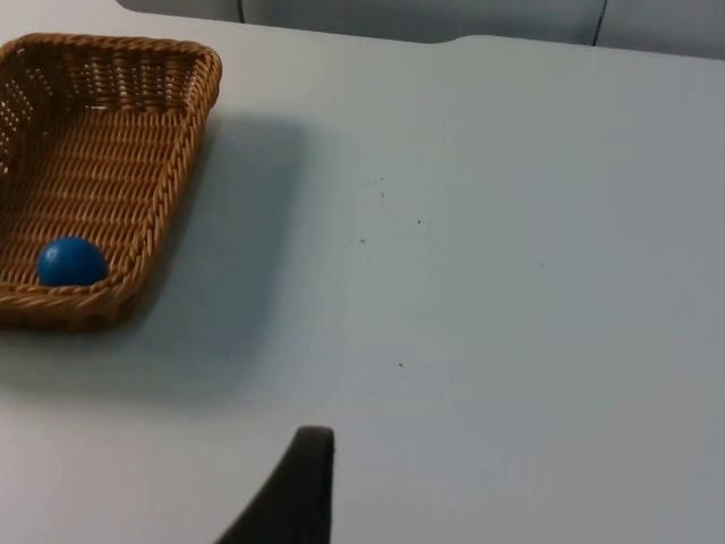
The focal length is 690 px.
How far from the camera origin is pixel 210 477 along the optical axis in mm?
405

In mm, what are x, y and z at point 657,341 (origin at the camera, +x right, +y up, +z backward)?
(202, -34, -475)

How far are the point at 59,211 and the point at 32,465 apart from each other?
225mm

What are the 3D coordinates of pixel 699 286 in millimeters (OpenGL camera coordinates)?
(248, 4, -510)

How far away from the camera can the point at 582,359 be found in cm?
46.5

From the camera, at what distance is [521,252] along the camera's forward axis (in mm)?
532

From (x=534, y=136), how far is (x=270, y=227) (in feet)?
0.857

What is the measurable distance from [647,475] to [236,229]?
0.339 meters

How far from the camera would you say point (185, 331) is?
0.477 m

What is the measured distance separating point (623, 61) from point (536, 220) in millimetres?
277

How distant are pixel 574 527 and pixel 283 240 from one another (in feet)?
0.952

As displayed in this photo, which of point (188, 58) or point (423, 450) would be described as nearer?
point (423, 450)

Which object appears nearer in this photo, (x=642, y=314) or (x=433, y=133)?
(x=642, y=314)

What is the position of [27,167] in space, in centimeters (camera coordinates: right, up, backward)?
(-28.2, 10.6, -59.0)

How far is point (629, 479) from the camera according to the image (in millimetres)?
407

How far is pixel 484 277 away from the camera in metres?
0.515

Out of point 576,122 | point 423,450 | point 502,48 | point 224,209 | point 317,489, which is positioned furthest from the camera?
point 502,48

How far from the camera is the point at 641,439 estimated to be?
16.71 inches

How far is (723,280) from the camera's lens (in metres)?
0.514

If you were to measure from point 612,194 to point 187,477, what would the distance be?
0.403 metres

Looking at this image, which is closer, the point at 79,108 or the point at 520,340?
the point at 520,340

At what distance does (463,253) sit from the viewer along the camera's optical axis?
1.741 feet

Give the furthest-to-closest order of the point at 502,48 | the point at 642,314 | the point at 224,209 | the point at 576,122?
the point at 502,48
the point at 576,122
the point at 224,209
the point at 642,314
